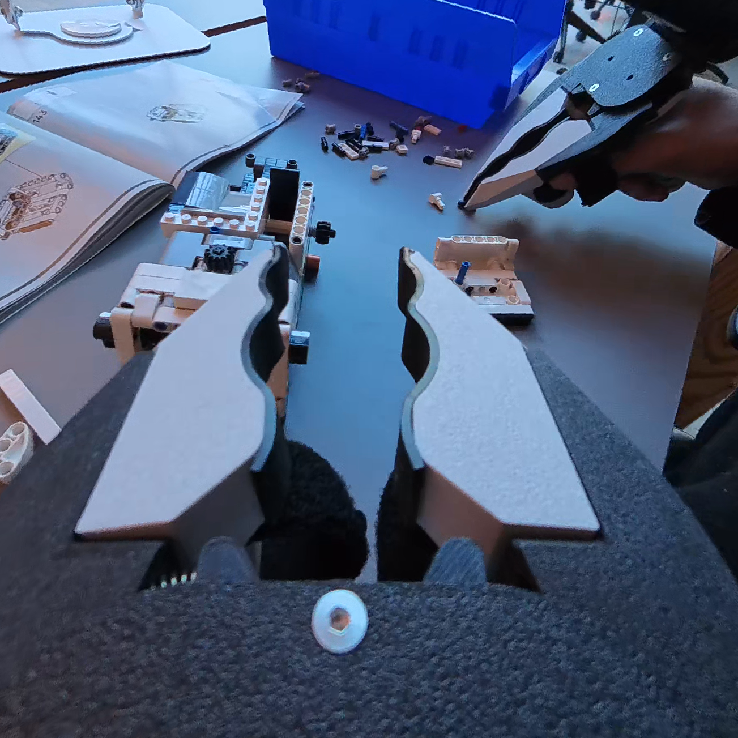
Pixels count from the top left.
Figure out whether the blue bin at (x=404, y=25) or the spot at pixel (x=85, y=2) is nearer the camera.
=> the blue bin at (x=404, y=25)
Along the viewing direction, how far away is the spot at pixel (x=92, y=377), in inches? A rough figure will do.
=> about 9 in
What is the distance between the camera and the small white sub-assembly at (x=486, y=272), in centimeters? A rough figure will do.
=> about 31 cm
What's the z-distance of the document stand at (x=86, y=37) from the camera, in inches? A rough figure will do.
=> about 17 in
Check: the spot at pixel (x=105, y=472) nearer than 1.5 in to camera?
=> no
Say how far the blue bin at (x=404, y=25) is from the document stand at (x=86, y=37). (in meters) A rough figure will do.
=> about 0.35 m
